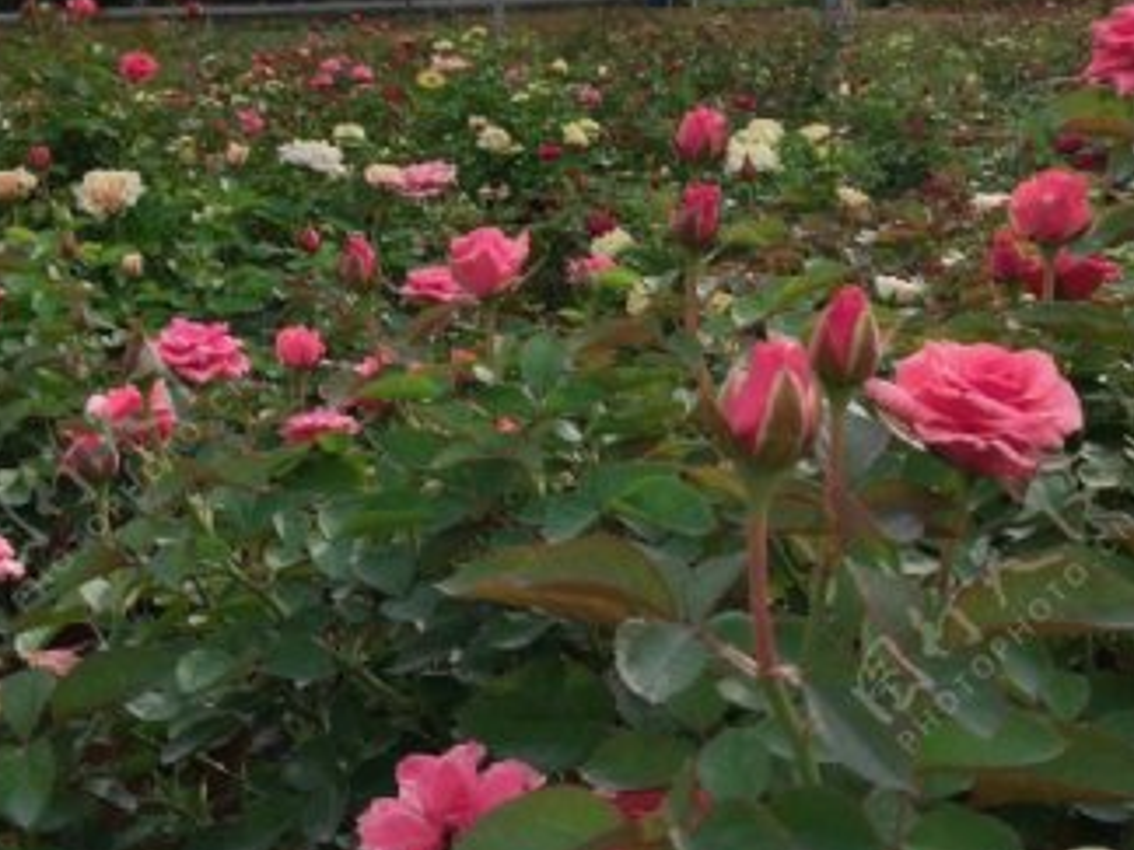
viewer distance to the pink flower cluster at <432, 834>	91.7 cm
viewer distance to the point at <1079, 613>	89.7 cm
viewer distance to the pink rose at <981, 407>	91.6 cm
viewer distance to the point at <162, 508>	117.7 cm
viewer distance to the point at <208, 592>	118.6 cm
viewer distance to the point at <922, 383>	94.0 cm
